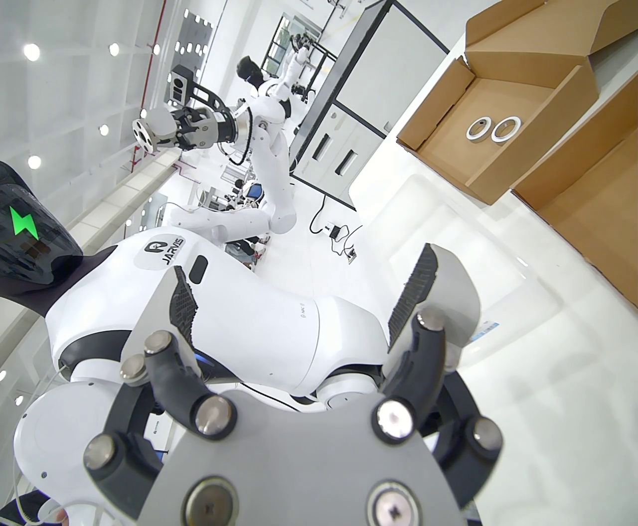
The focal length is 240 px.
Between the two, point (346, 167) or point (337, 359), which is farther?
point (346, 167)

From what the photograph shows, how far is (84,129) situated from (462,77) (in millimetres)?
6002

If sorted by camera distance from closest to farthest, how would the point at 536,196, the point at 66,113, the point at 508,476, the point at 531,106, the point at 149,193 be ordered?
the point at 508,476 < the point at 536,196 < the point at 531,106 < the point at 66,113 < the point at 149,193

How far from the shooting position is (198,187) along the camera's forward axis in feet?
19.650

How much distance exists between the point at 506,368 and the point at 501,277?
124mm

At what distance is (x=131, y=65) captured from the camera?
4544mm

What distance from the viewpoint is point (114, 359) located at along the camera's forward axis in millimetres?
324

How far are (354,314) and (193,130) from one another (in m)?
0.501

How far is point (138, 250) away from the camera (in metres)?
0.400

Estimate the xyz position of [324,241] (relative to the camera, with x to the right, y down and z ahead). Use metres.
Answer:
(0.192, -0.132, 2.519)

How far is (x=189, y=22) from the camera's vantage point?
4920mm

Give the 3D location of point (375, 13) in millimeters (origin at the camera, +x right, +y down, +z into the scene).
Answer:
(257, -869, 806)

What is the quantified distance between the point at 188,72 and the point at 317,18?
706.0 cm

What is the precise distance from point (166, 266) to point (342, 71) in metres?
0.939

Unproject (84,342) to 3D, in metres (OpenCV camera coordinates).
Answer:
(-0.300, 0.121, 0.318)

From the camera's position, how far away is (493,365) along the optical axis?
0.980 ft

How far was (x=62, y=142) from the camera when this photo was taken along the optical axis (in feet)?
12.611

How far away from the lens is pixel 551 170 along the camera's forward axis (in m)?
0.272

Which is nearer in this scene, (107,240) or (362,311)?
(362,311)

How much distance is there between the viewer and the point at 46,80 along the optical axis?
3056 millimetres

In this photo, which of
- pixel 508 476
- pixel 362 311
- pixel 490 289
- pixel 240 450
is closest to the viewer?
pixel 240 450

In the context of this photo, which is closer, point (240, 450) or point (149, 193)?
point (240, 450)

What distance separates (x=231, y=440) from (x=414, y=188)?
0.496m
